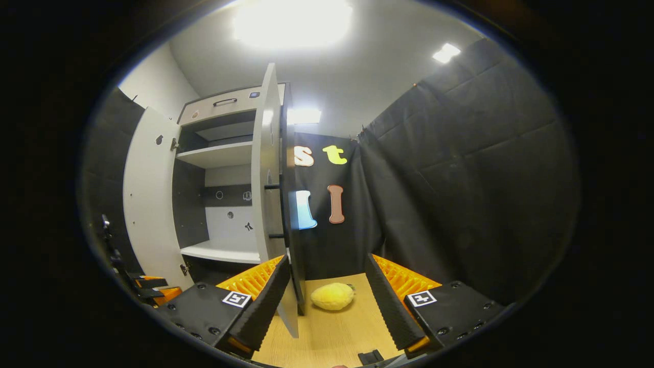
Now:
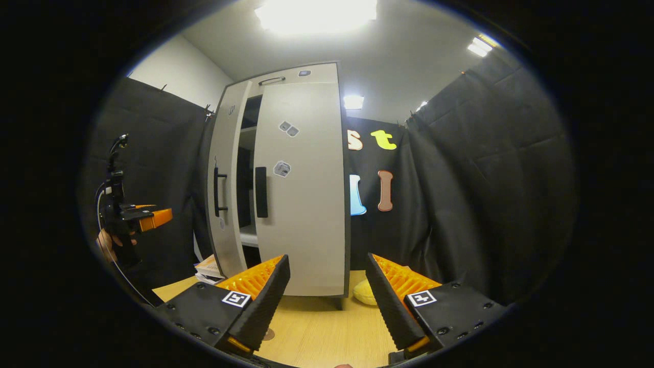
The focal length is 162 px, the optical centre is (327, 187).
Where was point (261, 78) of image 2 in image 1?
[217, 98]
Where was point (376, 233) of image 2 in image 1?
[329, 245]
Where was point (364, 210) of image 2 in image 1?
[314, 224]
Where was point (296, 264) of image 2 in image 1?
hidden
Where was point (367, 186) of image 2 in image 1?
[318, 201]
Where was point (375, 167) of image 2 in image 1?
[326, 182]
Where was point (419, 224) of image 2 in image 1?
[373, 234]
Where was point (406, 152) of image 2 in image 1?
[357, 166]
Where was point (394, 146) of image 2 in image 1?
[345, 160]
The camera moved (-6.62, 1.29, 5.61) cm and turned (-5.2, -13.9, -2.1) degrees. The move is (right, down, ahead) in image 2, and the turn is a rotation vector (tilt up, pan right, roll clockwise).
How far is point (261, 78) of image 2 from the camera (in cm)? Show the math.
Match in image 1: (217, 98)
Lens distortion: too large to triangulate
Depth by eye ≈ 51.5 cm
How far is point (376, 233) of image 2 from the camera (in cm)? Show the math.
Match in image 1: (329, 245)
Lens distortion: too large to triangulate
Depth by eye ≈ 103.3 cm
